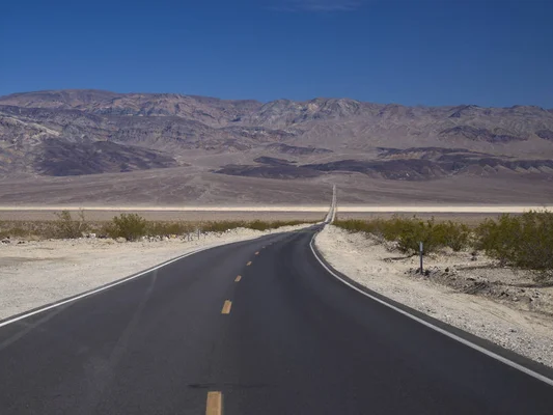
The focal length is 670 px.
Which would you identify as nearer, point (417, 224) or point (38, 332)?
point (38, 332)

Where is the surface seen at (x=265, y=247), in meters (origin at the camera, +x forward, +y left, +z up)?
(40.40, 0.69, -2.39)

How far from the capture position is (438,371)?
324 inches

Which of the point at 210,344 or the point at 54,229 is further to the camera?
the point at 54,229

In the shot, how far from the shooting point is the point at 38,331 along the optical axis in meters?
10.9

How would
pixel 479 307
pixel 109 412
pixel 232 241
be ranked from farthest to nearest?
pixel 232 241 > pixel 479 307 > pixel 109 412

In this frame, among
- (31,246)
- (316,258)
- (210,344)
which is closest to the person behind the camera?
(210,344)

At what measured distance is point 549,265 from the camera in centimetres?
1831

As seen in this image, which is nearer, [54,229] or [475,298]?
[475,298]

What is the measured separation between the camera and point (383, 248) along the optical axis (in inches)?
1593

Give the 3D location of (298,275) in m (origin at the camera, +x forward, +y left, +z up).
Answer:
(22.34, -0.72, -2.25)

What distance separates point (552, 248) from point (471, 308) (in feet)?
14.2

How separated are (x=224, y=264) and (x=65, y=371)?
1908cm

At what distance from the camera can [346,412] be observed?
651cm

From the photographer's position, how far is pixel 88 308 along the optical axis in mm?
13729

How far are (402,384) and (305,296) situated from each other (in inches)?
346

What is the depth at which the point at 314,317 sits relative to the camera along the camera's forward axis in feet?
41.6

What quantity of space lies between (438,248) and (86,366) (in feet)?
84.0

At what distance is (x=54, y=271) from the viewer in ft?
77.0

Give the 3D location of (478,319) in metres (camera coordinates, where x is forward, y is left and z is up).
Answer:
(13.19, -3.94, -2.17)

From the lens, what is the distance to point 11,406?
6646 millimetres

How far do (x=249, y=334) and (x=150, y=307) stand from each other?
3838 millimetres

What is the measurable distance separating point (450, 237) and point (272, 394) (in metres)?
27.3
